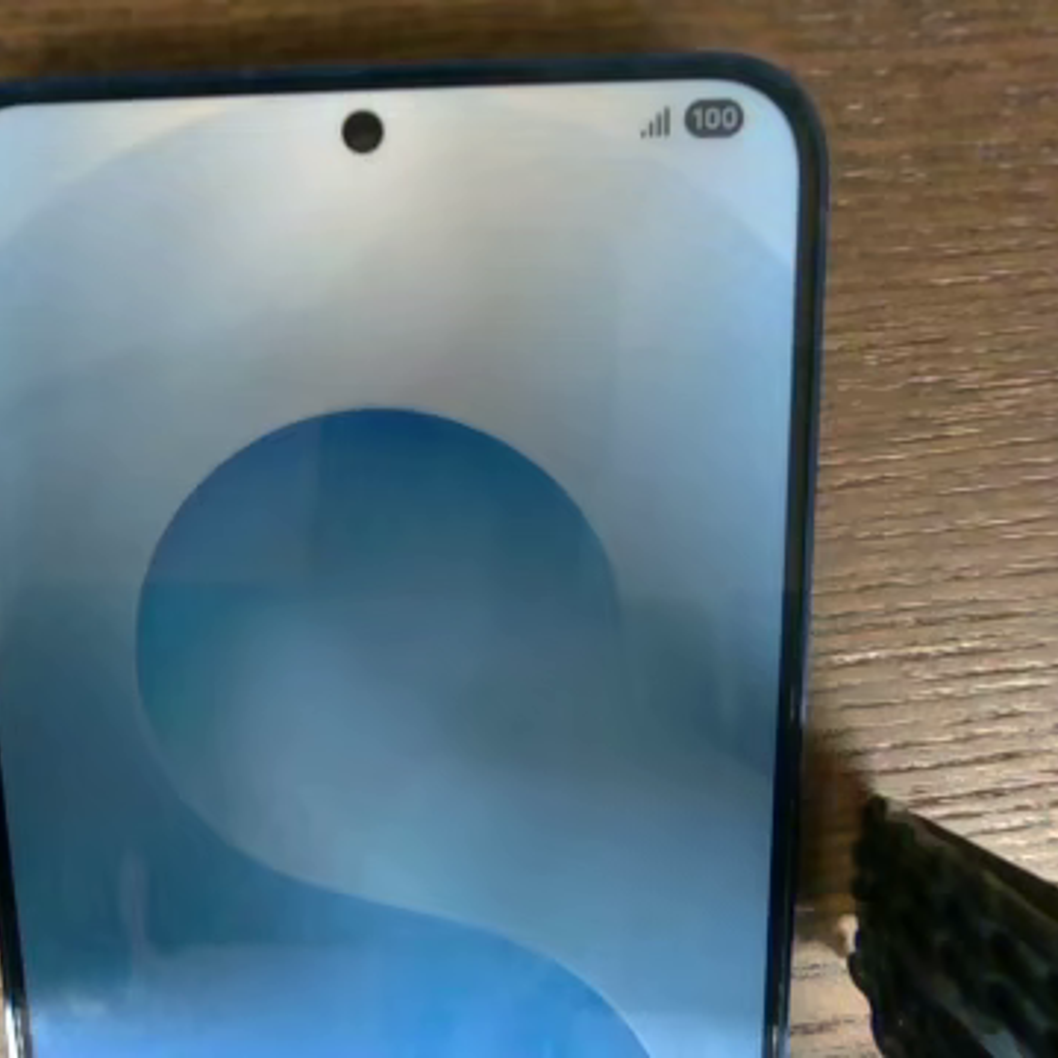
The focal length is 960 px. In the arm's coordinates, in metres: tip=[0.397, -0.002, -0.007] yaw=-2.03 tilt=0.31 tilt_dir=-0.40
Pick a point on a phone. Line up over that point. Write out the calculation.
Phone: pixel (377, 318)
Spot straight below the gripper: (406, 868)
Offset right in the picture ≈ -0.003 m
Offset up in the picture ≈ 0.053 m
Picture right, in the arm's axes = (cos(yaw), sin(yaw)) = (cos(-2.03), sin(-2.03)) = (-0.443, -0.896)
Picture up, in the arm's axes = (-sin(yaw), cos(yaw)) = (0.896, -0.443)
Move = offset right * picture right + offset up * picture up = -0.003 * (-0.443, -0.896) + 0.053 * (0.896, -0.443) = (0.049, -0.021) m
Goal = tip + move = (0.397, -0.002) + (0.049, -0.021) = (0.446, -0.023) m
Length of the move = sqrt(0.049^2 + (-0.021)^2) = 0.053 m
Already lined up (within 0.02 m)? 0.053 >= 0.02, so no
